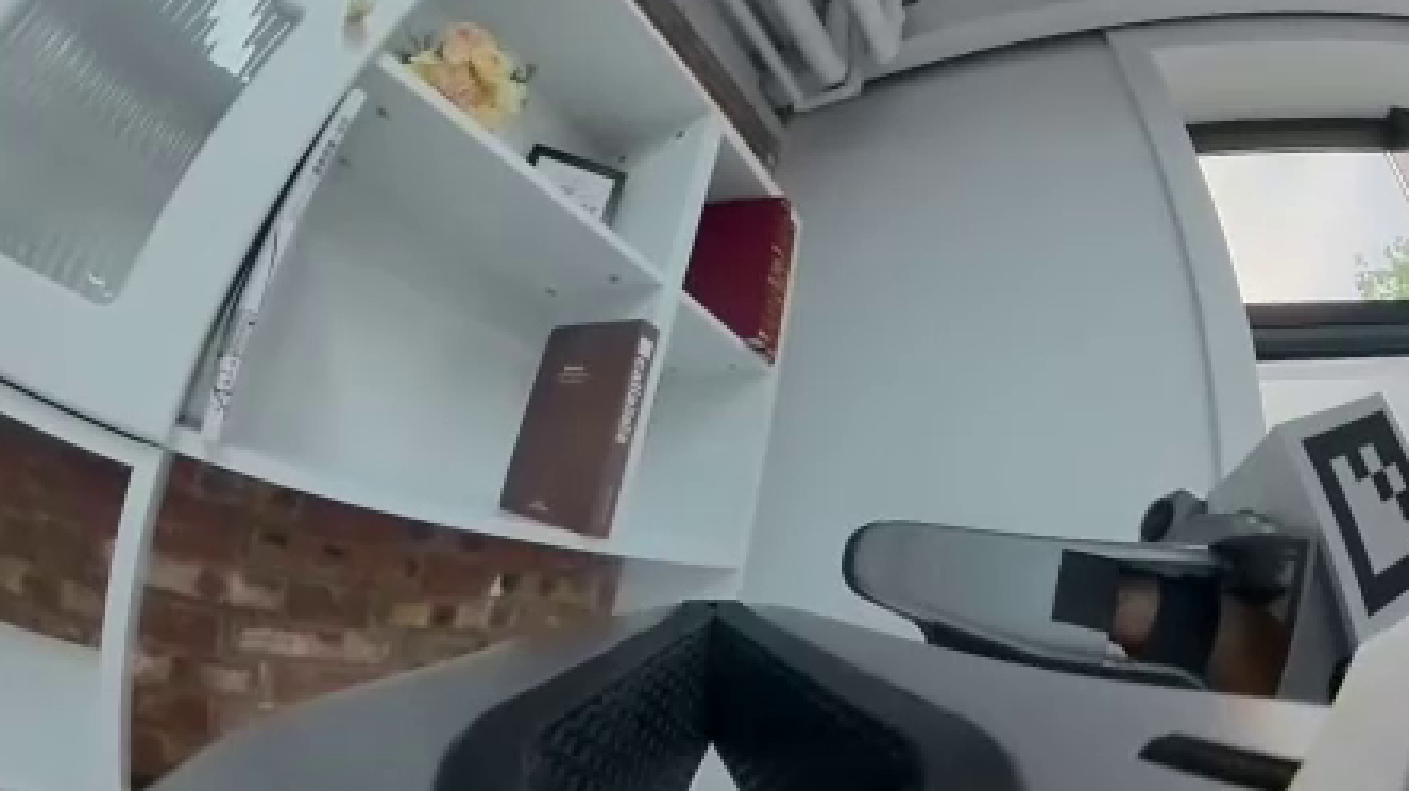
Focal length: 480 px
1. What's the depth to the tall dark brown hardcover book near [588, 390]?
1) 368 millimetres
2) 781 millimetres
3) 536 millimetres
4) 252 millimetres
3) 536 millimetres
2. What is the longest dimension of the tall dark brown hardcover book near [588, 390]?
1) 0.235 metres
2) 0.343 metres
1) 0.235 metres
